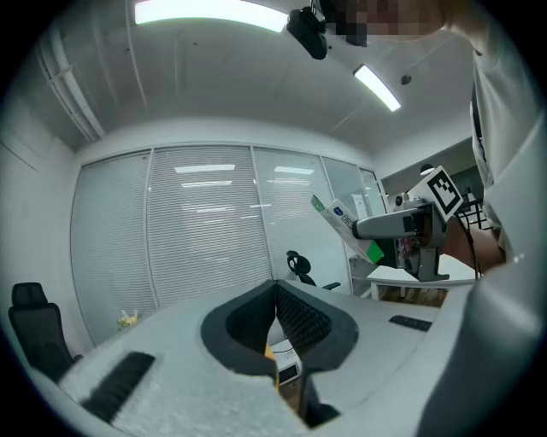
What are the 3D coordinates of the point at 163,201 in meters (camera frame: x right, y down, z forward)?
(-0.761, -0.111, 0.733)

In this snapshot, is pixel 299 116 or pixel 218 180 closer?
pixel 218 180

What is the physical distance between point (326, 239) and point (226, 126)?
124.4 cm

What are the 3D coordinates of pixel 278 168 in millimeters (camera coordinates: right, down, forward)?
(36, -384, 964)

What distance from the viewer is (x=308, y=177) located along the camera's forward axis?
1.015 meters

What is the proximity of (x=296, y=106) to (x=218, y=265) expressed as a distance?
1.651 metres

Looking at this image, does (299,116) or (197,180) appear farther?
(299,116)

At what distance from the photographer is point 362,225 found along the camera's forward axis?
0.138m

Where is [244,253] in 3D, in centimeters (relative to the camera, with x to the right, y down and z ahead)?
(-19.9, 23.8, 83.9)

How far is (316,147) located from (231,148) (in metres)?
0.761

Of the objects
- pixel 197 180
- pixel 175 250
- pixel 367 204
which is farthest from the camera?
pixel 367 204

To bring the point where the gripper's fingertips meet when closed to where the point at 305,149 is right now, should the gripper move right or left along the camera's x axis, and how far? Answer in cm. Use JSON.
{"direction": "right", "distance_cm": 27.4}

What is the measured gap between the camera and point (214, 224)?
0.816 metres

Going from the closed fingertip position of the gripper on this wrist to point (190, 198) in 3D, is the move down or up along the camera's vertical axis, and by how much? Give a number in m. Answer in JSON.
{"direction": "up", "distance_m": 0.187}

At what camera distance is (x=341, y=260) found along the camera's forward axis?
1.004 meters

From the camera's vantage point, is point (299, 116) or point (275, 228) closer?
point (275, 228)

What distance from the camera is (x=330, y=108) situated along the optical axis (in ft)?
4.057

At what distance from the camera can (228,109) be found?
92.2cm

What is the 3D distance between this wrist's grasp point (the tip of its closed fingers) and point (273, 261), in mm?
808

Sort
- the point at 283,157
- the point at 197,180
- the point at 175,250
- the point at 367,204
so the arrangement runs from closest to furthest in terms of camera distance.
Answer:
1. the point at 175,250
2. the point at 197,180
3. the point at 283,157
4. the point at 367,204

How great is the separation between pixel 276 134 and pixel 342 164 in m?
0.694

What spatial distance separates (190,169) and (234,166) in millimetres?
329

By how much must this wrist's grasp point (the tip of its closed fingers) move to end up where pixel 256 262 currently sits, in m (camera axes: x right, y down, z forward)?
(-0.122, 0.253, 0.740)

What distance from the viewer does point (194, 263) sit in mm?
753

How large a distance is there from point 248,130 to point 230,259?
102.8 cm

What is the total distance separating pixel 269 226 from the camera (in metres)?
0.898

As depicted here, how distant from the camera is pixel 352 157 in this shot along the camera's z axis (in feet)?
3.942
